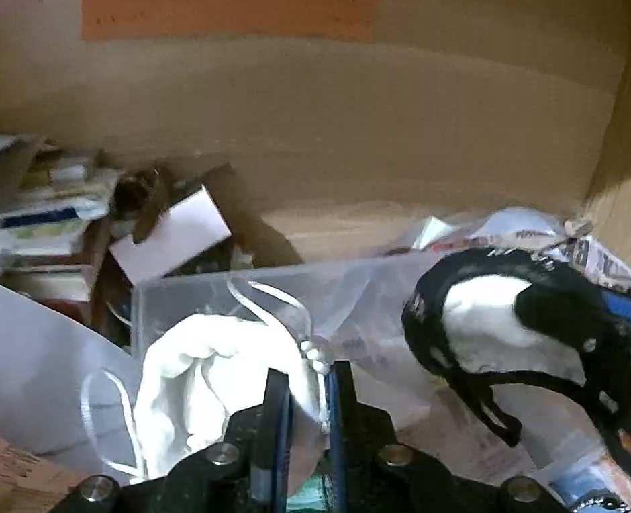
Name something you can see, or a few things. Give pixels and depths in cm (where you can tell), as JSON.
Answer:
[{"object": "clear plastic bin", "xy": [205, 293]}, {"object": "white drawstring pouch", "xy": [203, 379], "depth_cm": 13.0}]

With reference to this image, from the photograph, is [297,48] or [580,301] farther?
[297,48]

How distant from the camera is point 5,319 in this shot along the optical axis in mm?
163

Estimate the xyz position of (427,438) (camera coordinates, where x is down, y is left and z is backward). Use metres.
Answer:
(0.111, -0.069, -0.231)

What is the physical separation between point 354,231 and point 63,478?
0.301 meters

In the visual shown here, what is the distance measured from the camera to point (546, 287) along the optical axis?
0.143 meters

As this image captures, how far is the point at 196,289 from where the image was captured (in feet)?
0.730

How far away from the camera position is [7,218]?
0.167m

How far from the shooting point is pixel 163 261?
24.3 cm

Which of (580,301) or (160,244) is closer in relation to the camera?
(580,301)

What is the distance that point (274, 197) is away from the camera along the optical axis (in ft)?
1.085

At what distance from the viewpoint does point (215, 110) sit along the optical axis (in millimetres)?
277

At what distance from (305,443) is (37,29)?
290 mm

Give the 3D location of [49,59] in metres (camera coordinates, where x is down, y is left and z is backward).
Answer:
(-0.136, 0.179, -0.214)

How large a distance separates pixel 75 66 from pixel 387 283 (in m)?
0.261

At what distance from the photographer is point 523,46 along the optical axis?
11.98 inches

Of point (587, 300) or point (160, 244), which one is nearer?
point (587, 300)
